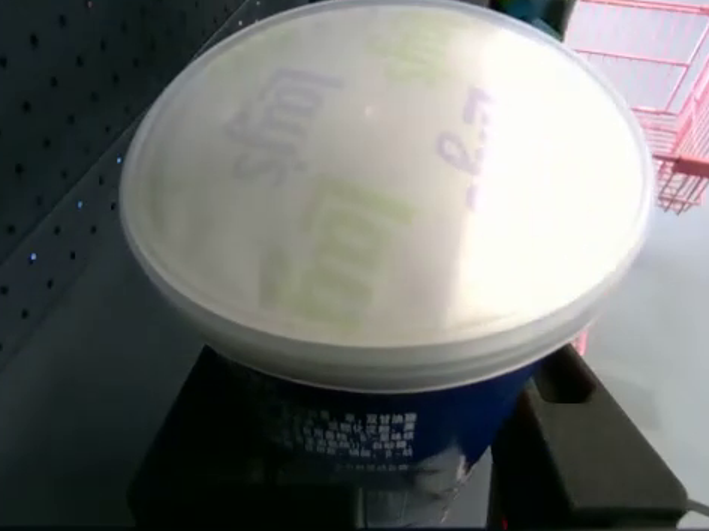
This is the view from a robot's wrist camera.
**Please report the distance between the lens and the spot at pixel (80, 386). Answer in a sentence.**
It's roughly 29.6cm from the lens.

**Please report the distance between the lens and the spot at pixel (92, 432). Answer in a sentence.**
It's roughly 28.0cm from the lens.

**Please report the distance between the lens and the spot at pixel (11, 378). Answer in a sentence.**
It's roughly 29.5cm from the lens.

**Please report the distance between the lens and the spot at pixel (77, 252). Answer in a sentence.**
It's roughly 34.6cm from the lens.

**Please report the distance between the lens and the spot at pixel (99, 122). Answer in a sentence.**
It's roughly 35.1cm from the lens.

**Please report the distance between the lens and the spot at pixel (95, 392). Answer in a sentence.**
It's roughly 29.4cm from the lens.

